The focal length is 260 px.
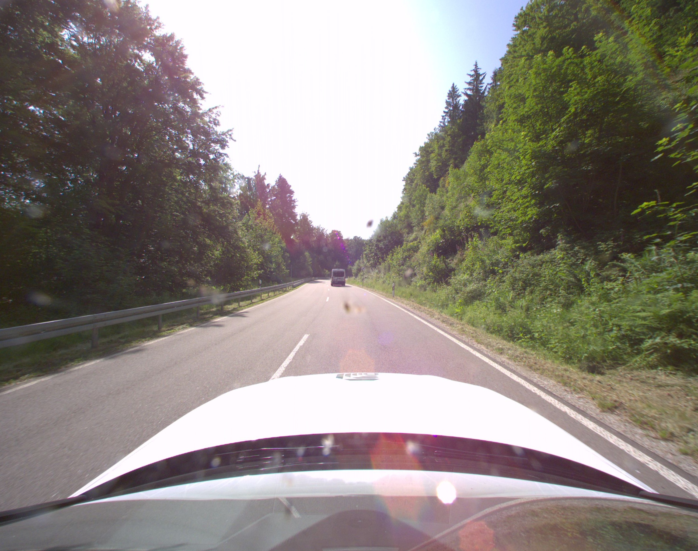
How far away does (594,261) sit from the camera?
7903 mm

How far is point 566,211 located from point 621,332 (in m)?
6.93

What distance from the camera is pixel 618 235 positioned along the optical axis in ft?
27.2

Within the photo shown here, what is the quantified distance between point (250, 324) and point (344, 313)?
3.64 meters

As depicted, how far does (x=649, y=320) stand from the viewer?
4912 millimetres

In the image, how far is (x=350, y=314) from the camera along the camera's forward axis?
1035 cm

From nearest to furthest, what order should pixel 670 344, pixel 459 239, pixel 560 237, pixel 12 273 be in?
pixel 670 344, pixel 560 237, pixel 12 273, pixel 459 239

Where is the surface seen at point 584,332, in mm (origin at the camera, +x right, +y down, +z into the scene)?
(4986, 1255, 5656)

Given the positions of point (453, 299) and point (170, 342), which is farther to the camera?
point (453, 299)

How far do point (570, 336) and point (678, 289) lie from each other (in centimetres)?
187

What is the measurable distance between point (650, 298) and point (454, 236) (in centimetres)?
1821

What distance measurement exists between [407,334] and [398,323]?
1515 millimetres

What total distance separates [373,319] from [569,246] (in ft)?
23.5

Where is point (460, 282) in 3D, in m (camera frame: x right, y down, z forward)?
(5.53, 0.44, 13.56)

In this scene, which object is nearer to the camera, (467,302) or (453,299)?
(467,302)

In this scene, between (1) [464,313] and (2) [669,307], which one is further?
(1) [464,313]

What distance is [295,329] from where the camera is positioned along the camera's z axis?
25.0ft

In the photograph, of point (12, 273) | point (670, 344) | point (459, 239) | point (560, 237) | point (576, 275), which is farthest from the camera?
point (459, 239)

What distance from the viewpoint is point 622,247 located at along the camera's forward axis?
7.91 m

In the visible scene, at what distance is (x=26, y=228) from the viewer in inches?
371

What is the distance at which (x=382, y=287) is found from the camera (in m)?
28.6

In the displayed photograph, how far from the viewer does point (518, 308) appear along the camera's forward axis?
785 centimetres

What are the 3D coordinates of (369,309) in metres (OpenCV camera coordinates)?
(0.71, 1.58, 11.69)
